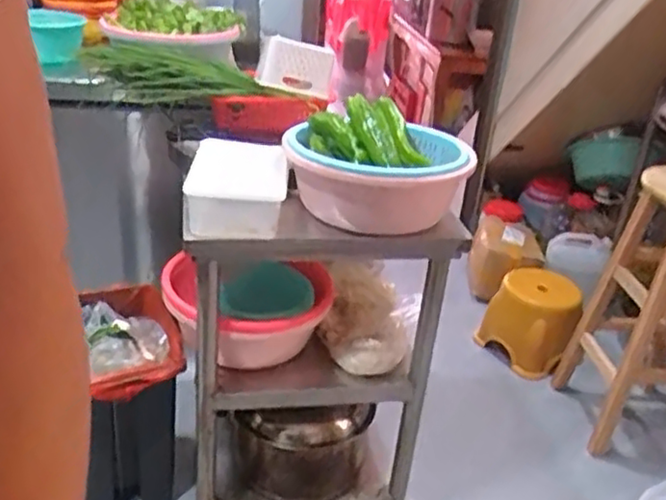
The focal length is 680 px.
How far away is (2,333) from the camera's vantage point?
28.9 centimetres

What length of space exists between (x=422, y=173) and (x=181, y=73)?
513 millimetres

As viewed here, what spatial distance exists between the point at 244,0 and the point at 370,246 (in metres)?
1.03

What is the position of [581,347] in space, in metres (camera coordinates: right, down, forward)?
(0.673, 0.264, 1.842)

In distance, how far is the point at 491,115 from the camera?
276.9 centimetres

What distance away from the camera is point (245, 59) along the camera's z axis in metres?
1.78

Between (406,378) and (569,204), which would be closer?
(406,378)

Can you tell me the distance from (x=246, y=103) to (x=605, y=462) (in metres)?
1.21

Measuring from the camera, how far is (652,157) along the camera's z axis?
226.2 cm

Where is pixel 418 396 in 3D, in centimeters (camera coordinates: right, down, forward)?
(15.8, 27.3, 126.4)

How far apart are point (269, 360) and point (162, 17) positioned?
0.93 m

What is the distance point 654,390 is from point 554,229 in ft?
2.50

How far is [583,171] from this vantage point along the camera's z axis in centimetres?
253.0

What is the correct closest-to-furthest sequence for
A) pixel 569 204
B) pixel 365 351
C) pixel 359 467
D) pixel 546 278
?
1. pixel 365 351
2. pixel 359 467
3. pixel 546 278
4. pixel 569 204

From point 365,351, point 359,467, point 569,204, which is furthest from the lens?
point 569,204

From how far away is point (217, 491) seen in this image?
1.36 meters

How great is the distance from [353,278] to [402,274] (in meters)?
0.10

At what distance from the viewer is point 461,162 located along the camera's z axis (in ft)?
3.55

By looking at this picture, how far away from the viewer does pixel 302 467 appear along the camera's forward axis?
4.340 feet

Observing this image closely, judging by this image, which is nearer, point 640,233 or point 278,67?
point 278,67

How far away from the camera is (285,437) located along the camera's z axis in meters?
1.31

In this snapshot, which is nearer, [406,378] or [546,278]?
[406,378]

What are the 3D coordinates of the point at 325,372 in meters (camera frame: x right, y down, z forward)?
(-0.014, 0.234, 1.298)
